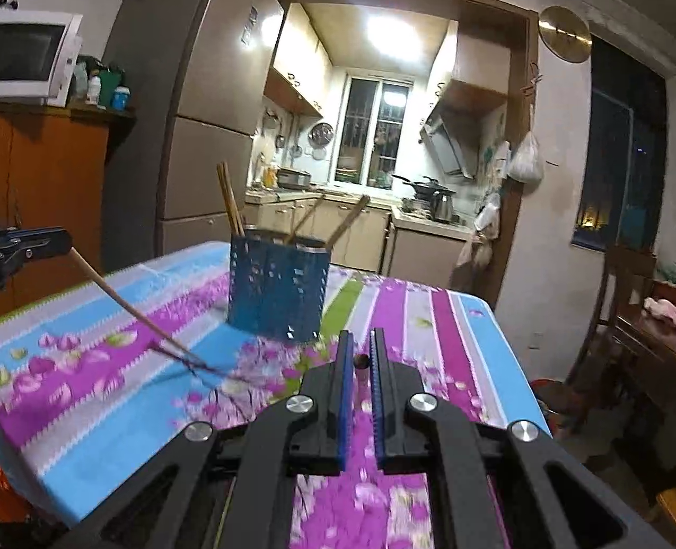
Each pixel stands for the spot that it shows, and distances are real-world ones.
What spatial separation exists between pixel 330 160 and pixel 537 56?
267.0 cm

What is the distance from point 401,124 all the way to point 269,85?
1.813m

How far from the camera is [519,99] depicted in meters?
1.323

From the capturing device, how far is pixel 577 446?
3.482 ft

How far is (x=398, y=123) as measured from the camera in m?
3.480

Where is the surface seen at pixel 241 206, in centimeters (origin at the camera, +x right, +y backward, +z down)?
(-46.3, -148.2, -32.0)

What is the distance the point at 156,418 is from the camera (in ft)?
0.858

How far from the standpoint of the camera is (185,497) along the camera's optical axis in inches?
1.82

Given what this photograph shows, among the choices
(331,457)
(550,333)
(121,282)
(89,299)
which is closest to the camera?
(331,457)

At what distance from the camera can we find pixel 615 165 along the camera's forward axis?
1301 mm

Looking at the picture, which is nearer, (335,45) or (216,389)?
(216,389)

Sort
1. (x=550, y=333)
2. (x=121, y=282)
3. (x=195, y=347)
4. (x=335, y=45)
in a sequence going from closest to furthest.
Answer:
(x=195, y=347) < (x=121, y=282) < (x=550, y=333) < (x=335, y=45)

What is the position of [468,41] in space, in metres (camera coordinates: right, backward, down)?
(0.743, -1.437, -1.372)

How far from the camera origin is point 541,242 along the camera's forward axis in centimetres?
141.6

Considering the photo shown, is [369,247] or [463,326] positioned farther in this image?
[369,247]

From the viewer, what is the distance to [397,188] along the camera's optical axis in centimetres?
361.9

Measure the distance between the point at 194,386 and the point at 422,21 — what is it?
2737 millimetres

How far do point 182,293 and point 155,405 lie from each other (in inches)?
11.75

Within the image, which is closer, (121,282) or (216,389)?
(216,389)

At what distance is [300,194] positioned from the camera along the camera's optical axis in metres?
2.774

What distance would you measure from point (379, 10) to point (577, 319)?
2554 mm

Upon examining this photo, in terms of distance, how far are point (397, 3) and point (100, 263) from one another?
1978 millimetres

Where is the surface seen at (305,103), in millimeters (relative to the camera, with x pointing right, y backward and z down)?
(-336, -2775, -1618)
